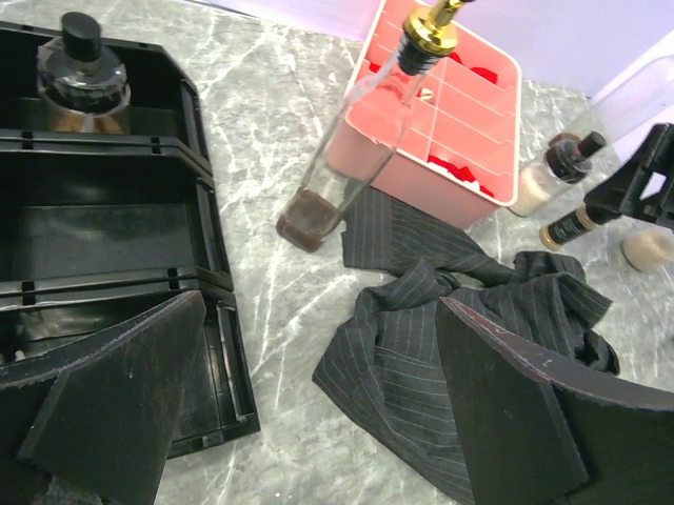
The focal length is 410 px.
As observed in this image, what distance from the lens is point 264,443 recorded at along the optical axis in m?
0.36

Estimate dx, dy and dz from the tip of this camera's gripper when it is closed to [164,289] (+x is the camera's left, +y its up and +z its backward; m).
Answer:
(0.119, -0.008, -0.150)

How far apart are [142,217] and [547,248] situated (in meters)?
0.54

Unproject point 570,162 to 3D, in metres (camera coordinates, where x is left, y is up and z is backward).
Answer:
(-0.299, 0.118, -0.521)

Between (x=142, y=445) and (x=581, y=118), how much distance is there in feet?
2.51

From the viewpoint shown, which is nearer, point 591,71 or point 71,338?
point 71,338

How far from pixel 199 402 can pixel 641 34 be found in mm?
944

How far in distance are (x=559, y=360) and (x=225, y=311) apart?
11.86 inches

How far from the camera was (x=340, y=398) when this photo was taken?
1.267 feet

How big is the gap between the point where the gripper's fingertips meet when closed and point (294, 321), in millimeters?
270

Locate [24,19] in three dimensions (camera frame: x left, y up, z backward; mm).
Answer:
(334, 254, -440)

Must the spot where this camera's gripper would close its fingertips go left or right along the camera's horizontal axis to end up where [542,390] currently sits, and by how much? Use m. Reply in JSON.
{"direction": "right", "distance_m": 0.043}

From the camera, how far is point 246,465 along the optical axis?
34.4cm

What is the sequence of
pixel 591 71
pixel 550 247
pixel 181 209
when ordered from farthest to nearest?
pixel 591 71, pixel 550 247, pixel 181 209

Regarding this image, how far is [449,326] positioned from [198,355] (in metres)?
0.29

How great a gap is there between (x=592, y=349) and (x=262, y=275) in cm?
36.3

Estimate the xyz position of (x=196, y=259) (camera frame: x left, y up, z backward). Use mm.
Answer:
(134, -4, -396)

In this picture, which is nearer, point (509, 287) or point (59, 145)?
point (59, 145)

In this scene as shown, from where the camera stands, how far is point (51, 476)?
0.237ft

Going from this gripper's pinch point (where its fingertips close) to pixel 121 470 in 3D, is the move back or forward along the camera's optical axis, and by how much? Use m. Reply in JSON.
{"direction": "back", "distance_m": 0.055}

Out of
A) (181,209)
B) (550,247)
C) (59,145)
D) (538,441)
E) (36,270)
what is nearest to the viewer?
(538,441)

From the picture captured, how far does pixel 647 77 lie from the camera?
0.58 m

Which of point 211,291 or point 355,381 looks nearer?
point 211,291

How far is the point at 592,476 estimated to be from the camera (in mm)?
63

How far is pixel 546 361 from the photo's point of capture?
87mm

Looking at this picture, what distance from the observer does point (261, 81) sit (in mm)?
530

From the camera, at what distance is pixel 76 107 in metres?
0.32
